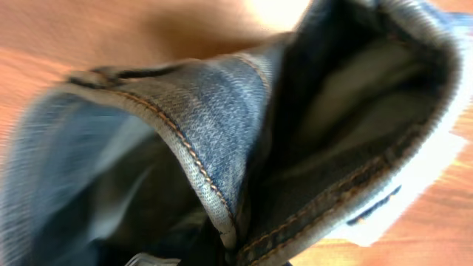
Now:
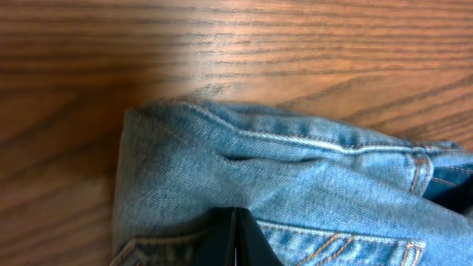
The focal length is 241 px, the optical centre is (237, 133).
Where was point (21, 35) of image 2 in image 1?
out of view
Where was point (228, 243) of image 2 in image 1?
on the gripper
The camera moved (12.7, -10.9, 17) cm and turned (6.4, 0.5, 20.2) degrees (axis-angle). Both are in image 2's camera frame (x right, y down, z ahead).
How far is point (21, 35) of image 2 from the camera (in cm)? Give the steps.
Match in image 1: out of view, so can't triangulate
Depth ≈ 8.4 cm
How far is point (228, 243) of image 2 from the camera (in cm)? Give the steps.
Match in image 1: it moves with the camera, so can't triangulate
Depth ≈ 6.5 cm
